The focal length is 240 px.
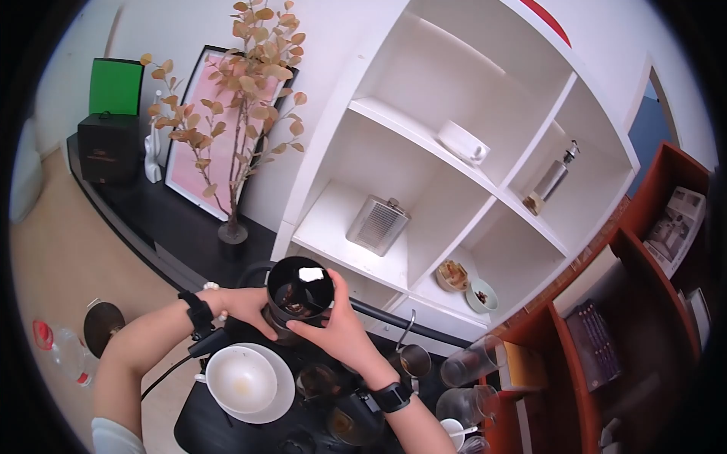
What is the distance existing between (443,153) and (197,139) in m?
0.675

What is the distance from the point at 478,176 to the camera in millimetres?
421

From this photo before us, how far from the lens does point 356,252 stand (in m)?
0.641

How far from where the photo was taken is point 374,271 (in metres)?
0.615

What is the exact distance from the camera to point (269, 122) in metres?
0.617

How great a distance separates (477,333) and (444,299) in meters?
0.200

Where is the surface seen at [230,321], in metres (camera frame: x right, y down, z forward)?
(-0.294, 0.209, 0.427)

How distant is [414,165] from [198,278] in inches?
36.71

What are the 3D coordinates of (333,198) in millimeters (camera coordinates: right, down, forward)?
(-109, -102, 836)

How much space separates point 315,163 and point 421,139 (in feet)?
0.702

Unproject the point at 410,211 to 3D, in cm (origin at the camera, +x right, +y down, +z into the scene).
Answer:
(18.2, -6.2, 89.5)

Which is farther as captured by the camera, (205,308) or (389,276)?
(389,276)

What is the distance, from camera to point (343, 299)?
0.288 m

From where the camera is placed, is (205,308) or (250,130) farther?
(250,130)

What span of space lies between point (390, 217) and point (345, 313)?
14.35 inches

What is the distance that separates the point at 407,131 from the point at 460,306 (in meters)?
0.559

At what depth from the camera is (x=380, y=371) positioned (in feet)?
0.767

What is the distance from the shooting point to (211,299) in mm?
262

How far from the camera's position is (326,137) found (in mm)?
424

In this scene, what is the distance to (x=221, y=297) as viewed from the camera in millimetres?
281
